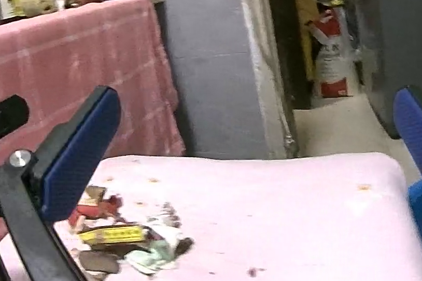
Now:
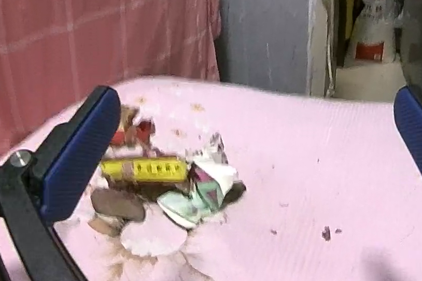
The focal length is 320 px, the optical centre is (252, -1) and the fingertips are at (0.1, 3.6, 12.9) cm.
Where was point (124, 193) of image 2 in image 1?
[101, 253]
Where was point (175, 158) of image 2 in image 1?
[135, 225]
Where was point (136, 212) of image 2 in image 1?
[112, 266]
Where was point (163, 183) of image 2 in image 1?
[128, 244]
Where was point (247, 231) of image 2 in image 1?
[192, 273]
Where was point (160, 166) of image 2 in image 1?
[124, 231]
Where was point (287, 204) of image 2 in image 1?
[224, 252]
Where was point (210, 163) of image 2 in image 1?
[162, 226]
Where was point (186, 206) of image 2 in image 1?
[147, 258]
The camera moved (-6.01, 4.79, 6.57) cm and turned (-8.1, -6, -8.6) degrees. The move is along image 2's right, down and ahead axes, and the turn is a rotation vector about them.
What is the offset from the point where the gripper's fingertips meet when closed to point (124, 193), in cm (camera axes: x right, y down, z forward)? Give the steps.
Same point in image 1: (101, 253)
Lens distortion: too large to triangulate
Estimated depth ≈ 18.2 cm
Right of the camera ≈ -9.1 cm
Down from the camera ≈ 13.8 cm
Offset = (right, down, depth) − fingertips = (-9.1, 13.8, 18.2) − (0.1, 3.6, 12.9) = (-9.2, 10.2, 5.3) cm
Would the fingertips close on that exact spot? no
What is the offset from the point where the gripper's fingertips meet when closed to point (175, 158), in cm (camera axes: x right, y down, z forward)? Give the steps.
Same point in image 1: (135, 225)
Lens distortion: too large to triangulate
Estimated depth ≈ 21.1 cm
Right of the camera ≈ -5.7 cm
Down from the camera ≈ 11.8 cm
Offset = (right, down, depth) − fingertips = (-5.7, 11.8, 21.1) − (0.1, 3.6, 12.9) = (-5.8, 8.2, 8.2) cm
Would the fingertips close on that exact spot? no
